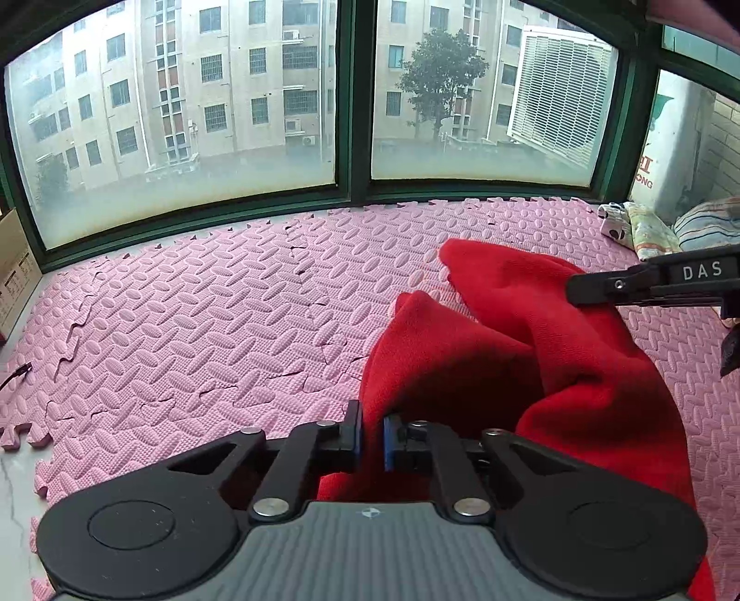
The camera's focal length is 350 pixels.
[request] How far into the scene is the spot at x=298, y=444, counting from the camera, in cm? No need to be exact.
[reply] Estimated at 9 centimetres.
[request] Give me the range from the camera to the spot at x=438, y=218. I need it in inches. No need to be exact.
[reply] Looks like 19 inches.
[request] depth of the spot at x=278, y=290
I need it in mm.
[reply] I'd say 342 millimetres.
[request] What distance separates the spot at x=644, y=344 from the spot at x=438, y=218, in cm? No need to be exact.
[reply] Around 33 centimetres.
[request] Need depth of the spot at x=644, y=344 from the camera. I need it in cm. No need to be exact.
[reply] Looks like 30 centimetres.
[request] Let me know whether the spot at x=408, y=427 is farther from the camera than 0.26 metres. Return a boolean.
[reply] False
